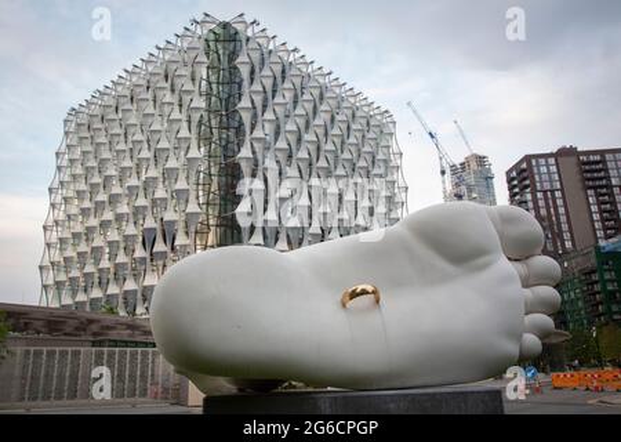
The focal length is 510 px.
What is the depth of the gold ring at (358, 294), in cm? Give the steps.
Edges: (340, 298), (379, 294)
True size ≈ 34.9 cm
Size in the image = √((379 - 340)² + (298 - 294)²) = 39 px
Distance = focal length × true size / size in the image = 510 × 34.9 / 39 = 456.4 cm
